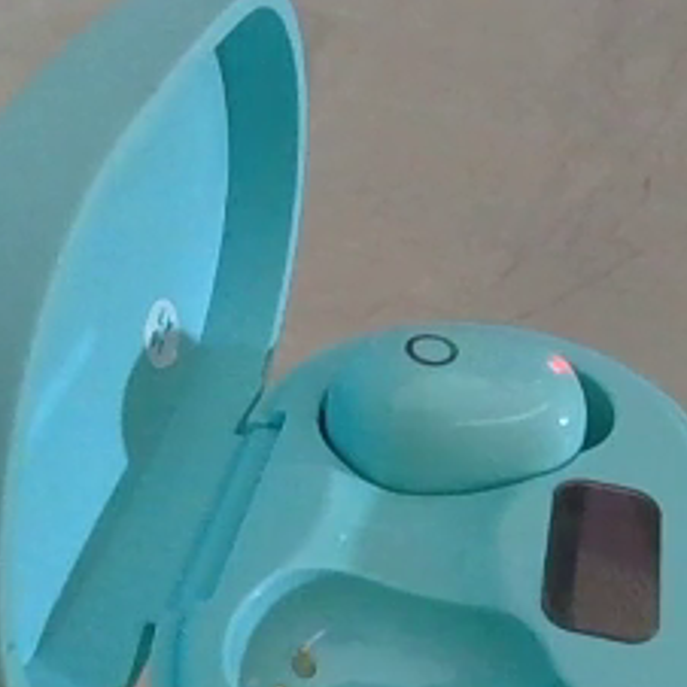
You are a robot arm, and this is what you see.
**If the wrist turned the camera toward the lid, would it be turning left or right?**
left

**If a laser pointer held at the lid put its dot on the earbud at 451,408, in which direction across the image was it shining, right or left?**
right

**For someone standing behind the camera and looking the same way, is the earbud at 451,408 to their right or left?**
right

